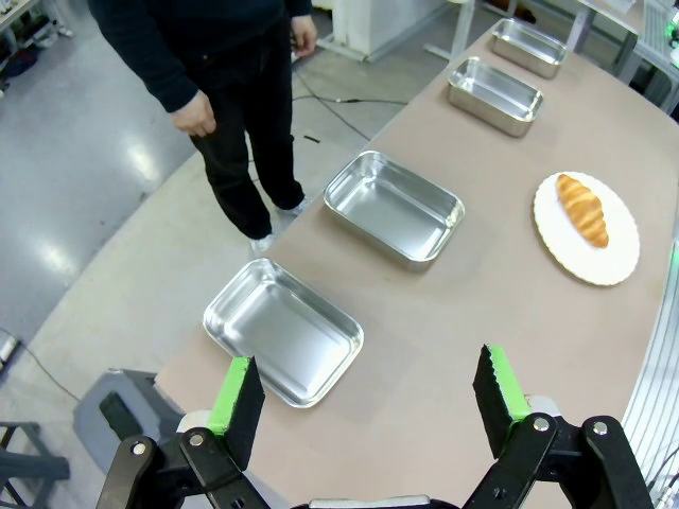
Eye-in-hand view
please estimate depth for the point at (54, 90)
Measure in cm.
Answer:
227.2 cm
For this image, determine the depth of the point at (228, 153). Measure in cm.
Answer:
105.3 cm
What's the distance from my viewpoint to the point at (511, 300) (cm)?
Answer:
52.7 cm
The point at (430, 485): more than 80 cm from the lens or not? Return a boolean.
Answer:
false
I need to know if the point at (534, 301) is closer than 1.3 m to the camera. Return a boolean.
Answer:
true
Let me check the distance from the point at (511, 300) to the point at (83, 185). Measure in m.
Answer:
2.186 m
